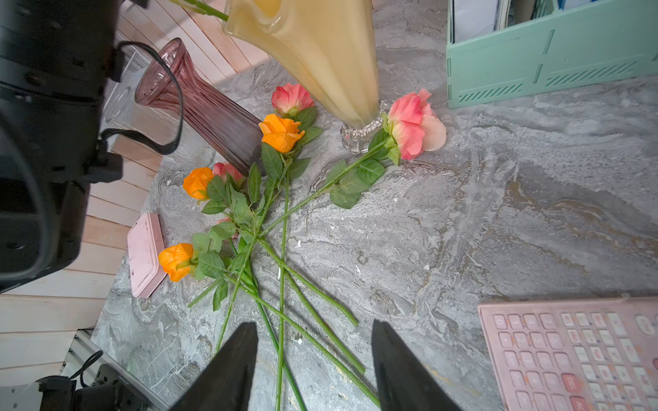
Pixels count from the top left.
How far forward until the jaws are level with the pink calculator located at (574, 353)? Approx. 0.051 meters.
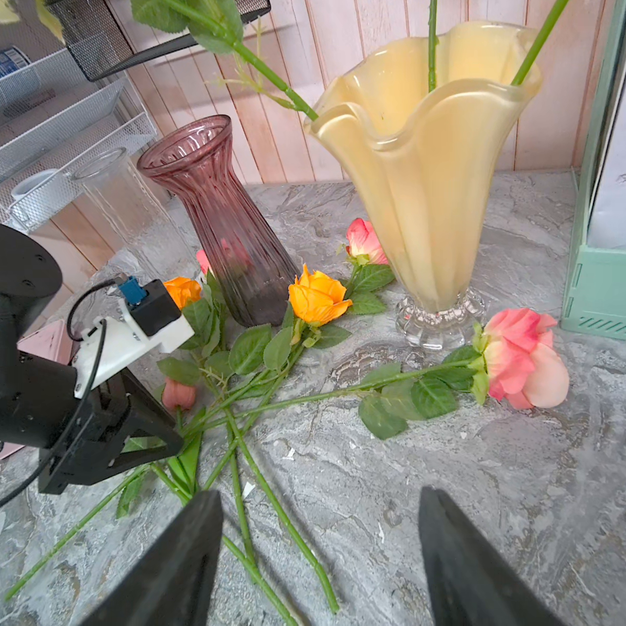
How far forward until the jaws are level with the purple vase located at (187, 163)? Approx. 0.267 meters.
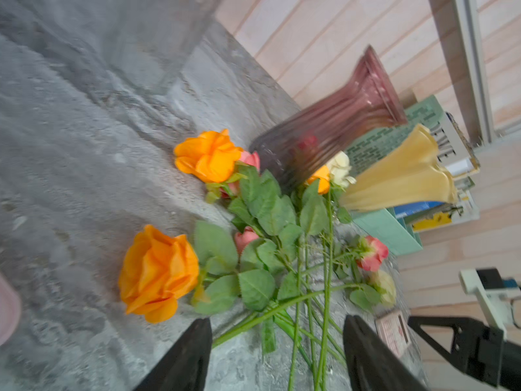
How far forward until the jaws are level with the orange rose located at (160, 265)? Approx. 0.062 meters.
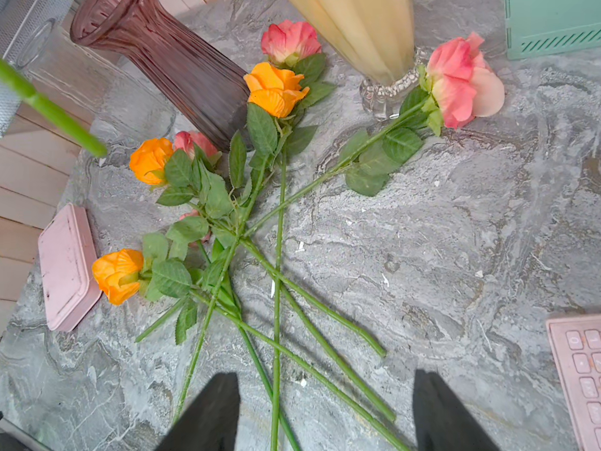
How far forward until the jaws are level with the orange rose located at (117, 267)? Approx. 0.296 meters.
